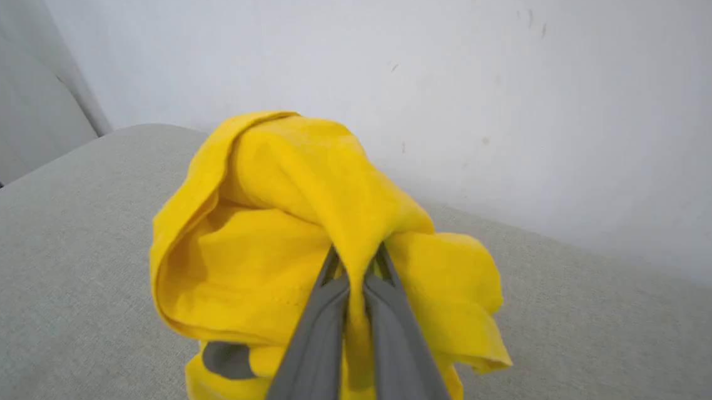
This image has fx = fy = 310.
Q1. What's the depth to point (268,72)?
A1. ~54.8cm

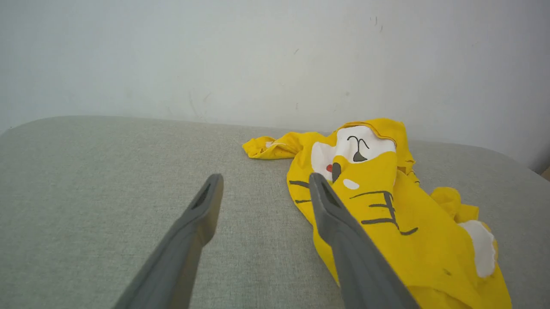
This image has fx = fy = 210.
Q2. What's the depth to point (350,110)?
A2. ~57.3cm

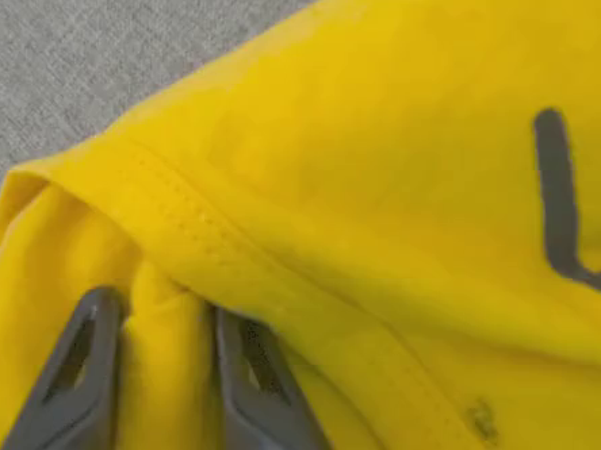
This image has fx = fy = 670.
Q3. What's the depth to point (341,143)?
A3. ~8.6cm

